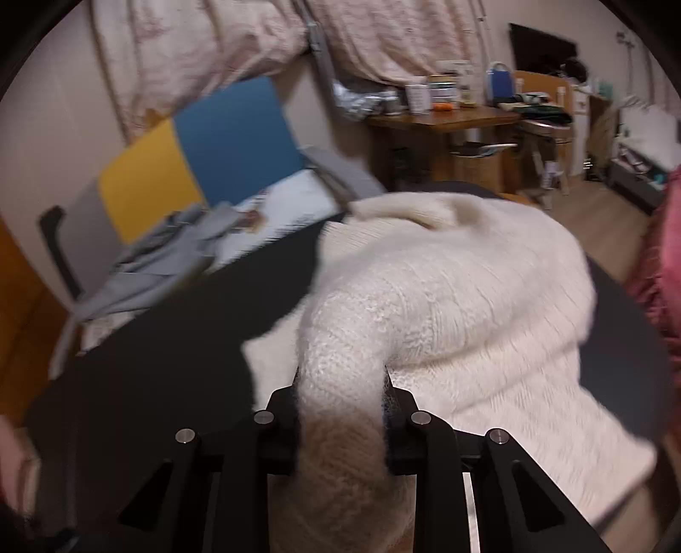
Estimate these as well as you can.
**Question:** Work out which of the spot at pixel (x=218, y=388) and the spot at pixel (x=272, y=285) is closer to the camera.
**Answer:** spot at pixel (x=218, y=388)

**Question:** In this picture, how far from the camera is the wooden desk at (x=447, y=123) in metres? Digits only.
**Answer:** 0.684

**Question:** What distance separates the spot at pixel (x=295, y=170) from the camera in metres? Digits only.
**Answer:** 0.841

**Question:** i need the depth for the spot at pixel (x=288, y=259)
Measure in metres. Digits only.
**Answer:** 0.394

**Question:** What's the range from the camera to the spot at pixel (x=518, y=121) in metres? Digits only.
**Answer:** 0.739

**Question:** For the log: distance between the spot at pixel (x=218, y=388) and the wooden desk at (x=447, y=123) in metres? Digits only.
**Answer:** 0.952

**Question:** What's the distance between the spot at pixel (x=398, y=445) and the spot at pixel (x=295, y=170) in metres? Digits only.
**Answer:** 0.934

